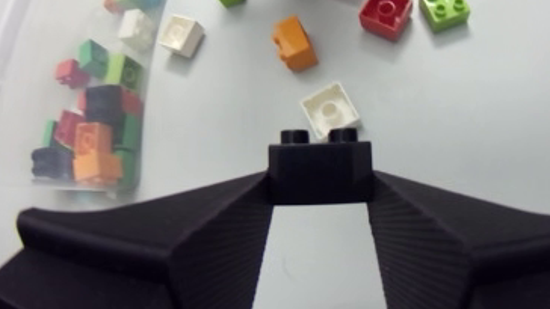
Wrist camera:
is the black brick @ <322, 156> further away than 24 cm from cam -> no
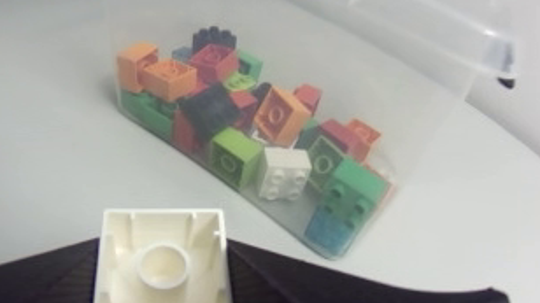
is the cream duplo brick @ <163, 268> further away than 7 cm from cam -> yes
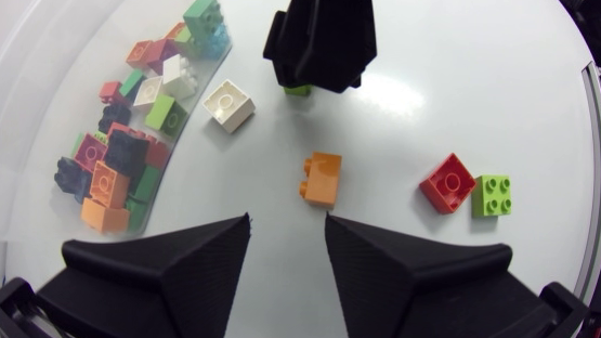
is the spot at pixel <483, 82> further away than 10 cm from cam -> yes
